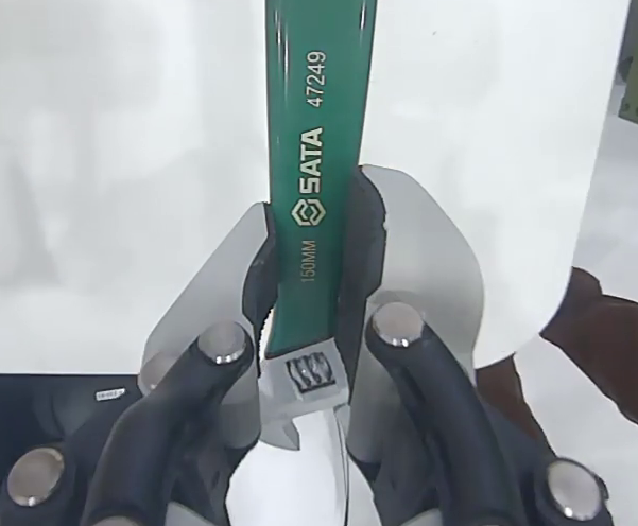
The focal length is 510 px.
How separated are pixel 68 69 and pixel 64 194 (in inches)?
2.01

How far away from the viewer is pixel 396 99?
0.621ft

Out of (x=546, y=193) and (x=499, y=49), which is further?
(x=546, y=193)

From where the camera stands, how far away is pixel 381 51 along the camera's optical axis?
0.594ft

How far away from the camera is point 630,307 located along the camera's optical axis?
0.659 m

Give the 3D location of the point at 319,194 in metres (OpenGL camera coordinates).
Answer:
(-0.001, 0.015, -0.117)

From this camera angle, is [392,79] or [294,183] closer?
[294,183]

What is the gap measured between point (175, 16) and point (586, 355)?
0.681 metres

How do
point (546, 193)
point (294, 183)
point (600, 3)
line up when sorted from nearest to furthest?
point (294, 183)
point (600, 3)
point (546, 193)

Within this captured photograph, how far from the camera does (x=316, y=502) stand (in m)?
0.722

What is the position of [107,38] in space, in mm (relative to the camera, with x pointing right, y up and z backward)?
(-78, 81, -179)

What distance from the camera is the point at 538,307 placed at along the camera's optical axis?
23.4cm

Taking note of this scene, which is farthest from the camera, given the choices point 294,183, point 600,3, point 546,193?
point 546,193

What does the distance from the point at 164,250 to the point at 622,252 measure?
36.76 inches

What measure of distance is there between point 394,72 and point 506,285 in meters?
0.108

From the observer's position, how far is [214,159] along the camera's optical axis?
0.657ft

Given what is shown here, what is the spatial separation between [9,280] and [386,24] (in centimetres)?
19.3

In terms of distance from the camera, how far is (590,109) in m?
0.191

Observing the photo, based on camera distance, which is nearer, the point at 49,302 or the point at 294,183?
the point at 294,183

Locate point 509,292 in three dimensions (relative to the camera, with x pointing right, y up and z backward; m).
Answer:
(0.085, -0.014, -0.231)

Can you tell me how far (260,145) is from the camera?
7.79 inches

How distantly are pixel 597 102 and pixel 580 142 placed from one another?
0.017 metres

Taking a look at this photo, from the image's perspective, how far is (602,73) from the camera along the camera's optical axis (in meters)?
0.185
